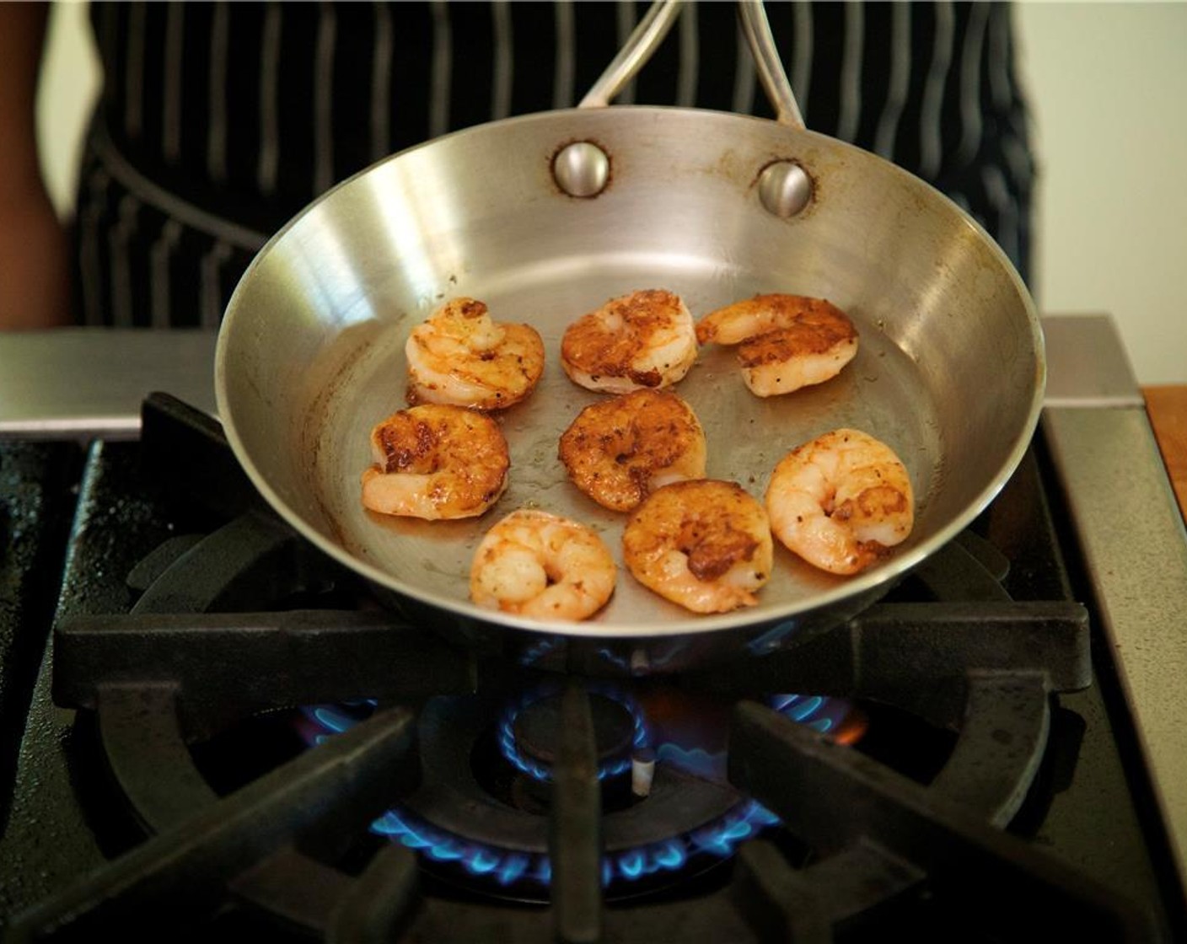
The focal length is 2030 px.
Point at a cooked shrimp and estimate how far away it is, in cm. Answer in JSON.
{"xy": [783, 340], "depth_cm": 70.8}
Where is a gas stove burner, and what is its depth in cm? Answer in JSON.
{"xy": [512, 787], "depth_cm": 59.5}
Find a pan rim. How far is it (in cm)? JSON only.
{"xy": [678, 622], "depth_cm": 56.7}
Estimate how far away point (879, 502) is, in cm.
63.6
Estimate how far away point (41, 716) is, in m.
0.604
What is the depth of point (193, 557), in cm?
64.0
